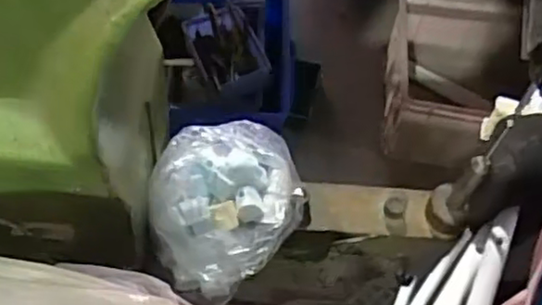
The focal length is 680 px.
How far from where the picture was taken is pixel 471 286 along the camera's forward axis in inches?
20.26

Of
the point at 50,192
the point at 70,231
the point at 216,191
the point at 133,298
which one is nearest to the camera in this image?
the point at 133,298

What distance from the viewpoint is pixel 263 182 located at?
57.3 centimetres

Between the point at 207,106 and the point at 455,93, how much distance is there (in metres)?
0.886

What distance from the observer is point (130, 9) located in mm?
306

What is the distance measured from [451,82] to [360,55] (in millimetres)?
303

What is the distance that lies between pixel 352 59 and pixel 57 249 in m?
1.502

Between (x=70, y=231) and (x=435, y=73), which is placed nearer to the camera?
(x=70, y=231)

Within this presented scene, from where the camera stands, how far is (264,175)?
1.879ft

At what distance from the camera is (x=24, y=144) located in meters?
0.391

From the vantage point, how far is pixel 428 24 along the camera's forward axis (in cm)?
190.6

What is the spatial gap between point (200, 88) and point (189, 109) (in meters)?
0.057

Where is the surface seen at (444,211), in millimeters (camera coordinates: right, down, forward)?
(143, 49, 562)

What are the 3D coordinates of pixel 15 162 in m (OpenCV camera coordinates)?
(-0.153, 0.006, 0.400)

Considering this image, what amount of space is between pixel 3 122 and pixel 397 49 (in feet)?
5.260

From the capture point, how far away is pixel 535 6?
40.4 cm

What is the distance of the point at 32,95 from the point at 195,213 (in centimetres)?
20.2

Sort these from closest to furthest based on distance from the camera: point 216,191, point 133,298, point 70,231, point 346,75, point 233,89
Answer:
point 133,298 → point 70,231 → point 216,191 → point 233,89 → point 346,75

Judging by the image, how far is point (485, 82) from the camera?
6.624 ft

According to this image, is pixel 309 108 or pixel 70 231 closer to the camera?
pixel 70 231

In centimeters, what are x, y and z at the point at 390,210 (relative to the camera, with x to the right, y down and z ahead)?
(10.1, 5.0, 57.7)

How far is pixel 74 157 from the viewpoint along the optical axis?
1.280 feet

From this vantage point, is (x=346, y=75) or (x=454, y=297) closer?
(x=454, y=297)
